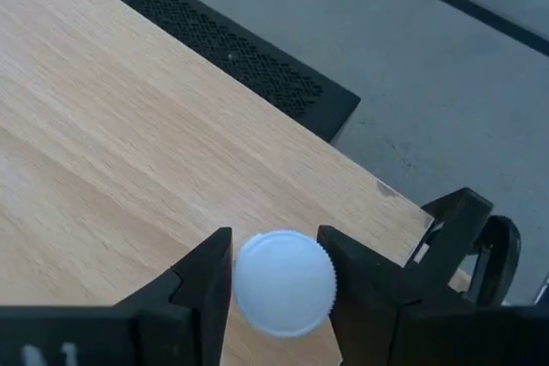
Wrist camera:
Hey, how wide's the white cap? Give it in meters.
Answer: ~0.026 meters
camera to the white cap distance pls
Give it in meters.
Answer: ~0.081 meters
